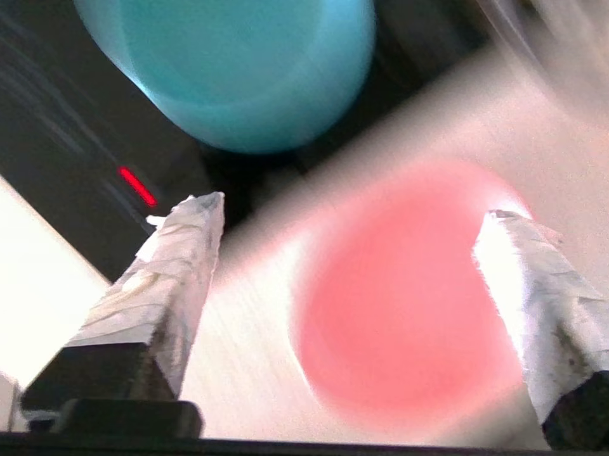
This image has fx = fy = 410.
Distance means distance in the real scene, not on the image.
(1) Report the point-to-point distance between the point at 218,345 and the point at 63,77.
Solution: 21.0 cm
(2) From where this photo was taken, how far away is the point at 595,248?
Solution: 34.2 cm
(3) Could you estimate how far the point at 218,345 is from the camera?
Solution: 32.3 cm
